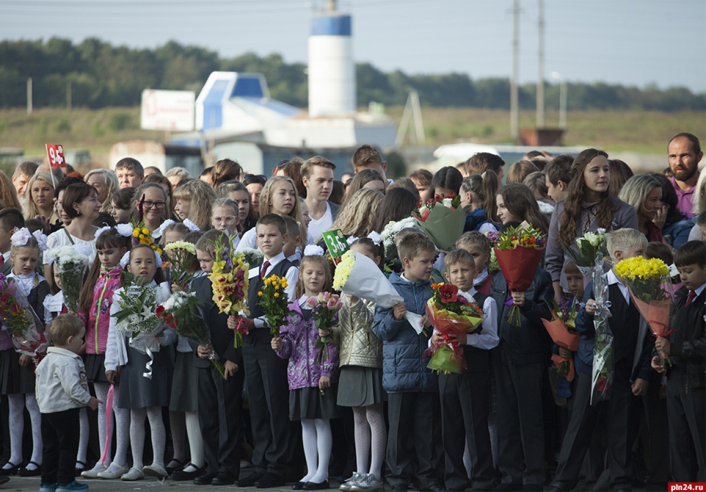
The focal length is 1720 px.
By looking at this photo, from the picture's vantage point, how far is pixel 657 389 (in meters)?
12.8

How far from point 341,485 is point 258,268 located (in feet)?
7.18

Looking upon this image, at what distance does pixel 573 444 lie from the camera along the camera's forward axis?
41.8 ft

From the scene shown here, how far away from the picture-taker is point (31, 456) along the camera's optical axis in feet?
51.8

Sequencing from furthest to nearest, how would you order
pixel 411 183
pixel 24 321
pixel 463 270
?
pixel 411 183, pixel 24 321, pixel 463 270

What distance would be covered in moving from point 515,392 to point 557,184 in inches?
95.3

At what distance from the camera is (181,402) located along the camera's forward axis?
14727 mm

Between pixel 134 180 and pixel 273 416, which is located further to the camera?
pixel 134 180

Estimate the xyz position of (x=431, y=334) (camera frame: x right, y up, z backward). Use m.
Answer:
(0.61, -0.69, -13.37)

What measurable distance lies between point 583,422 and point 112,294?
4.58m

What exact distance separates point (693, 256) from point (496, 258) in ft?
5.42

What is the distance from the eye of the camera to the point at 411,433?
531 inches

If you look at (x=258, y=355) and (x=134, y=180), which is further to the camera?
(x=134, y=180)

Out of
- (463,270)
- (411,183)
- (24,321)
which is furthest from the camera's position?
(411,183)

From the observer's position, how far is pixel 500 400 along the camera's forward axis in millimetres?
13219

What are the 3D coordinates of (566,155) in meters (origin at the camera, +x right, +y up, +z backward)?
(1.91, 0.81, -15.41)

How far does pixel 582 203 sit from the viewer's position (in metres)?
13.8

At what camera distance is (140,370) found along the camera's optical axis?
48.6ft

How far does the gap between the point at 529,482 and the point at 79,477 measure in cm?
418

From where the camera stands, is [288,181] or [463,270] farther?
[288,181]

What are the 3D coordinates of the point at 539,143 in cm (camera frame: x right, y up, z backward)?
(732, 403, -6775)

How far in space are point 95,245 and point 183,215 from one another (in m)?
1.81

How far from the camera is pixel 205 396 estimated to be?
47.8 ft
